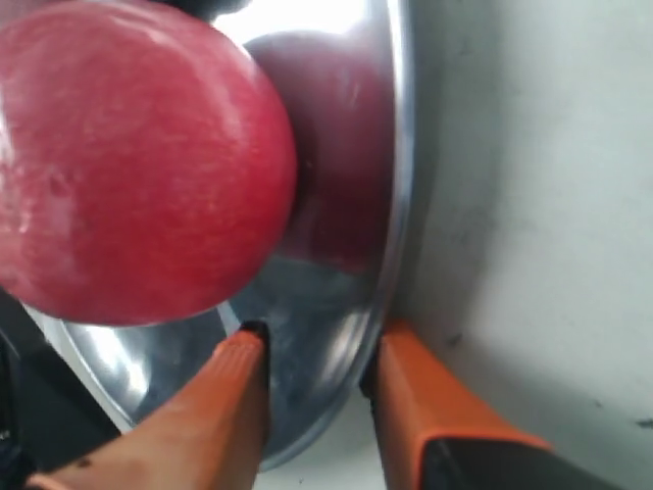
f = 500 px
For alignment with the apple at (134, 153), what lateral step should the arm take, in centimetres?
3.7 centimetres to the left
depth from camera for the apple at (134, 153)
Report lengths in centimetres.
9.8 centimetres
To point directly at the apple at (134, 153), which way does the arm need to shift in the wrist camera view, upward or downward?
Up
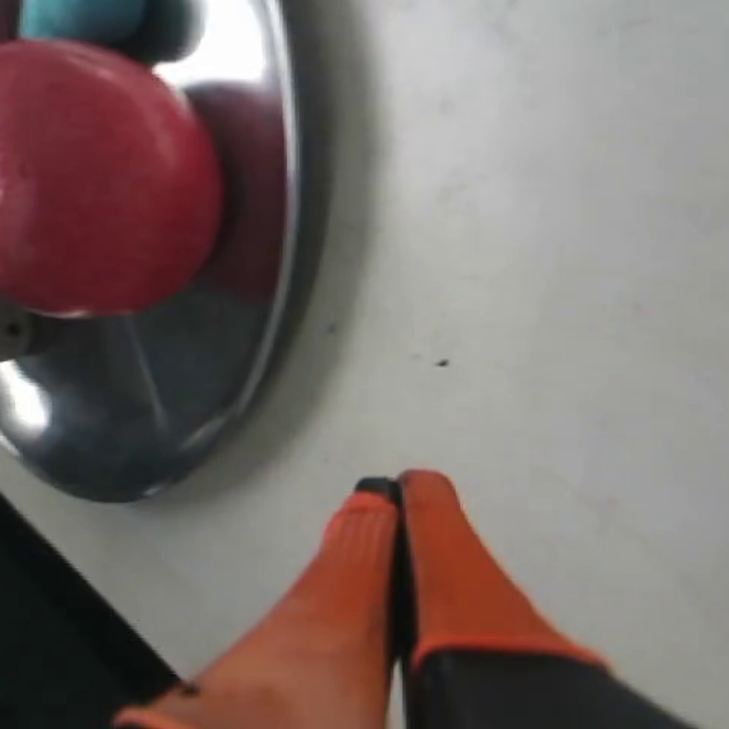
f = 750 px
For alignment with the plate at (196, 395), what lateral step should the arm take, in centimetres?
6.9 centimetres to the left
depth from camera for the plate at (196, 395)
Report lengths in centimetres.
25.4 centimetres
